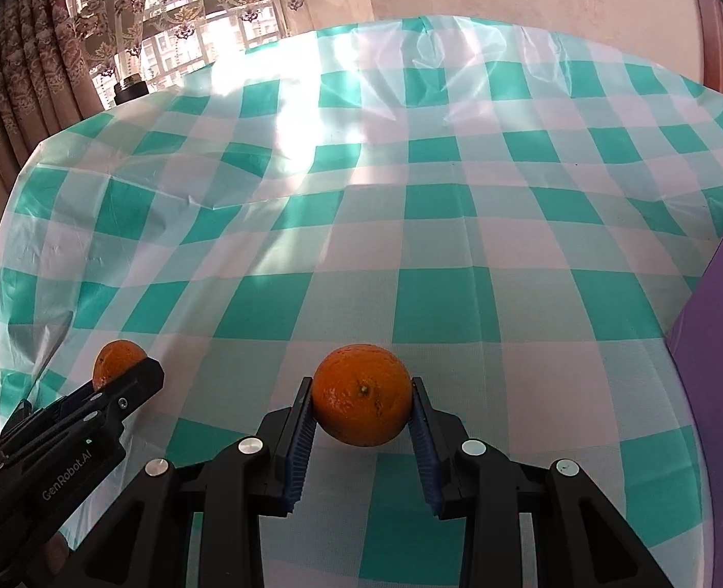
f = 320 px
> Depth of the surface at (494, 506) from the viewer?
Around 0.055 metres
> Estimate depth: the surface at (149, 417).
Around 0.148 metres
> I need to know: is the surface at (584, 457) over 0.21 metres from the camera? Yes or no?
No
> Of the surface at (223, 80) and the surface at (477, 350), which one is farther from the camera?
The surface at (223, 80)
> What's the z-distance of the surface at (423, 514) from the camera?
Around 0.099 metres
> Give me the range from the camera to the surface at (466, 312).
Around 0.165 metres
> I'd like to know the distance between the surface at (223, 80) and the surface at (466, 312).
Around 0.460 metres
